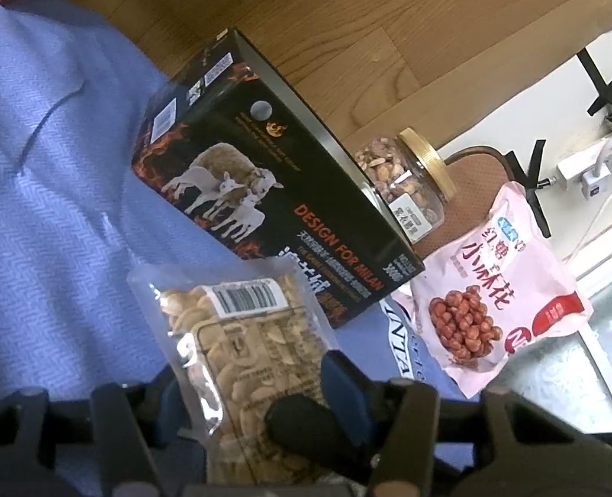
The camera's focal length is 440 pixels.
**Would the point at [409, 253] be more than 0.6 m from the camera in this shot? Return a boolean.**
False

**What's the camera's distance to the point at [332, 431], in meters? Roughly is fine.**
0.13 m.

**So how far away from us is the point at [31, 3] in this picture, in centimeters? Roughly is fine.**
22 cm.

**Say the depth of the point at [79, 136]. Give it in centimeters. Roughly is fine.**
18 cm.

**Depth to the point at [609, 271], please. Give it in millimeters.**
677 mm.

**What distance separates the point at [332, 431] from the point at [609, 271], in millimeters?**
779 mm.

